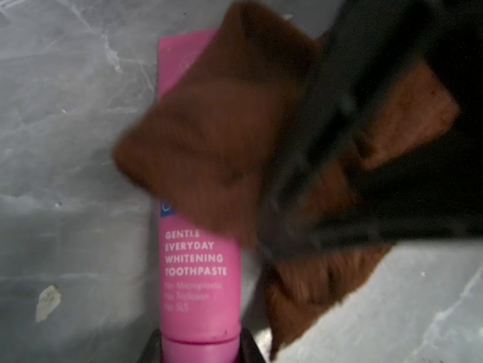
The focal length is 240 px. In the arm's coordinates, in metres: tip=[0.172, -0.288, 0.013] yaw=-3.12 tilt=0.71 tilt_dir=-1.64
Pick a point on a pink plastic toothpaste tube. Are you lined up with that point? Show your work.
Pink plastic toothpaste tube: pixel (196, 279)
Going straight down, the gripper lands at: (207, 340)
Error right in the picture ≈ -0.005 m
Error up in the picture ≈ 0.023 m
Picture right, in the arm's axes = (cos(yaw), sin(yaw)) = (cos(-3.12), sin(-3.12)) = (-1.000, -0.022)
Picture up, in the arm's axes = (-sin(yaw), cos(yaw)) = (0.022, -1.000)
Move = error right × picture right + error up × picture up = -0.005 × (-1.000, -0.022) + 0.023 × (0.022, -1.000) = (0.006, -0.023) m
Goal = tip + move = (0.172, -0.288) + (0.006, -0.023) = (0.178, -0.311) m
Length of the move = √(0.006² + (-0.023)²) = 0.024 m
Lined up (within 0.02 m)? 0.024 ≥ 0.02, so no
